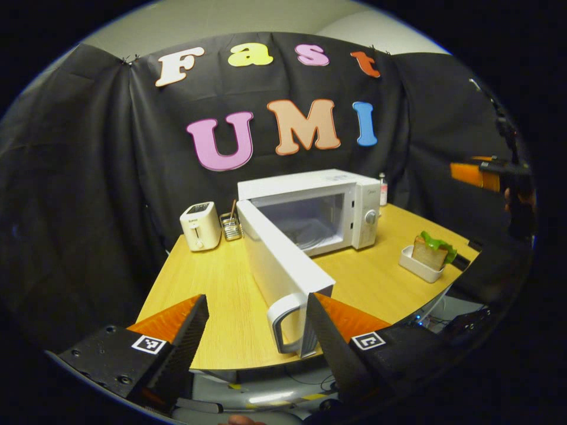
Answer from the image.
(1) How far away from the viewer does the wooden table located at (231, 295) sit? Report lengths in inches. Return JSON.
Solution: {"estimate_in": 16.9}
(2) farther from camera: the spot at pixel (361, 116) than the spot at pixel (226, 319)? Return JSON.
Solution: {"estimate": true}
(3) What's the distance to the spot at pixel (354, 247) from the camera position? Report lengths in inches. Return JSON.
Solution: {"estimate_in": 23.1}
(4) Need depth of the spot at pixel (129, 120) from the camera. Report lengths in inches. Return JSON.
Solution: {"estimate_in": 23.1}
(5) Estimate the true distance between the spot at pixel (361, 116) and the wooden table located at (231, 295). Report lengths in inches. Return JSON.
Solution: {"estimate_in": 43.5}
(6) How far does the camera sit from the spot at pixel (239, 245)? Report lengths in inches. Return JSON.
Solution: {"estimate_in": 27.1}
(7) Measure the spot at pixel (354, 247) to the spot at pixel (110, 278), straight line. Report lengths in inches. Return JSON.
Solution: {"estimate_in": 32.7}
